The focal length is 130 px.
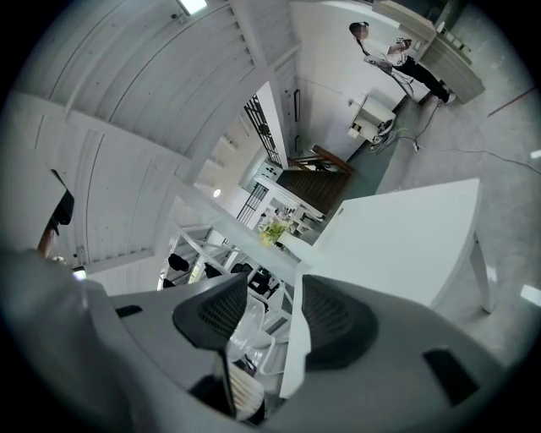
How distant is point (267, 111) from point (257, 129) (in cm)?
208.8

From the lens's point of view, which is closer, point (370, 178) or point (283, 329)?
point (283, 329)

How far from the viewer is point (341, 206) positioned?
80.4cm

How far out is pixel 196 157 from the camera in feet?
5.503

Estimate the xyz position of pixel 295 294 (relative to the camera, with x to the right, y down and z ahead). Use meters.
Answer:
(0.106, 0.407, 0.585)

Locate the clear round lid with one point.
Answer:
(243, 326)

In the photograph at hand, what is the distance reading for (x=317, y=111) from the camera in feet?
10.407

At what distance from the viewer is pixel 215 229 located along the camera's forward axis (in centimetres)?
156.4

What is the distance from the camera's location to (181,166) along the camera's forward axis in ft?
5.530

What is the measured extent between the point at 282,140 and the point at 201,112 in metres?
2.930

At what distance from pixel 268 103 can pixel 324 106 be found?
67.87 inches

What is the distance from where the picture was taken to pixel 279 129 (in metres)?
3.309

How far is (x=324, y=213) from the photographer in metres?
3.170

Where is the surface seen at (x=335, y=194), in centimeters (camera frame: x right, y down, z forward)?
(163.6, -55.9, 324.2)

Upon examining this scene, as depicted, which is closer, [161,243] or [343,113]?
[161,243]

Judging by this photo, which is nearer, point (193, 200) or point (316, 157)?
point (193, 200)

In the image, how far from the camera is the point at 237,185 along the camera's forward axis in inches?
251.77

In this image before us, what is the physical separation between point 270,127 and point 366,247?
4146mm
